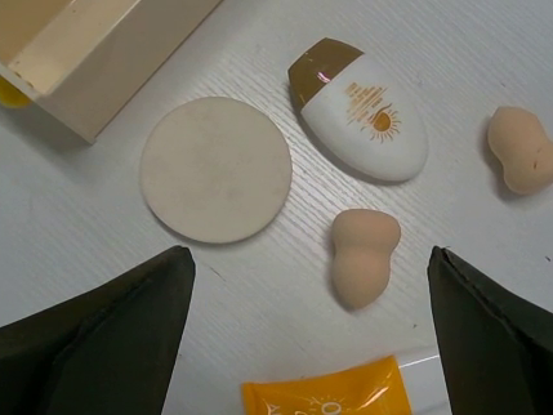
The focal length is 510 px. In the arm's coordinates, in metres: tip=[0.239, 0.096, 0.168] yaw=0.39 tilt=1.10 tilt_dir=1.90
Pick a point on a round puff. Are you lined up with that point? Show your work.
Round puff: pixel (215, 170)
Where the gripper would land if lowered vertically: (288, 284)
Error right in the image ≈ -0.045 m
Error up in the image ≈ 0.065 m
Image right, in the arm's axes = (cos(yaw), sin(yaw)) = (cos(0.39), sin(0.39)) = (0.925, 0.380)
Image up, in the arm's axes = (-sin(yaw), cos(yaw)) = (-0.380, 0.925)
Move = error right × image right + error up × image up = -0.045 × (0.925, 0.380) + 0.065 × (-0.380, 0.925) = (-0.066, 0.043) m
New position = tip + move = (0.239, 0.096) + (-0.066, 0.043) = (0.173, 0.139) m
Distance to move = √((-0.066)² + 0.043²) = 0.079 m
Lined up (within 0.02 m)? 0.079 ≥ 0.02, so no
